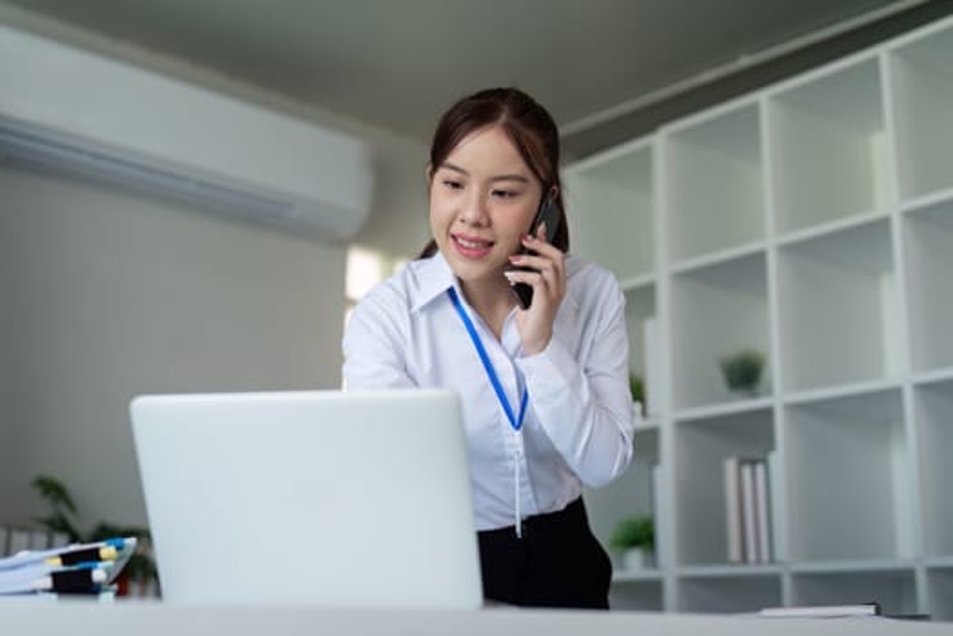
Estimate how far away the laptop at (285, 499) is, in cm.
112.5
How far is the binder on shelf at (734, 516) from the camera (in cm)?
357.3
